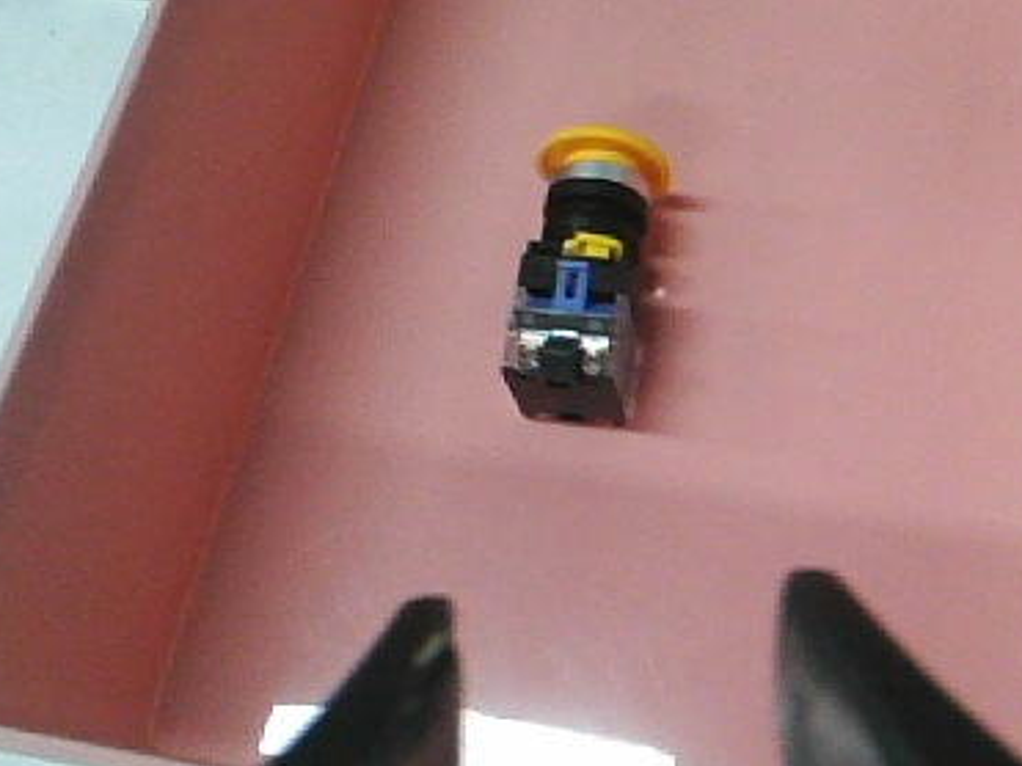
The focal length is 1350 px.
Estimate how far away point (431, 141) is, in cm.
41.5
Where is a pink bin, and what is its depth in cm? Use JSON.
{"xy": [92, 257], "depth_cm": 30.1}
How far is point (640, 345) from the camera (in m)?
0.378
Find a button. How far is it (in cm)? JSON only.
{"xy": [582, 279], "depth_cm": 34.8}
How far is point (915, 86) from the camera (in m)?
0.409
